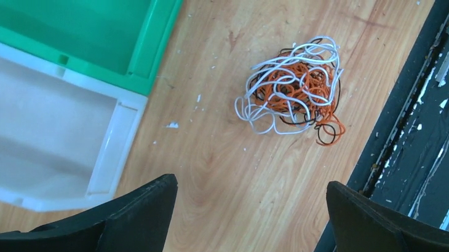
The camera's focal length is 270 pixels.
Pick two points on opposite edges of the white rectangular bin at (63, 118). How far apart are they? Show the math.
Real span ≈ 11.9 cm
Edge pixels: (19, 205), (67, 68)
Span in pixels = √((67 − 19)² + (205 − 68)²) = 145 px
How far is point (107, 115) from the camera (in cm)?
28.8
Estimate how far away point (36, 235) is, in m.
0.059
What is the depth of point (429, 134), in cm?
34.8
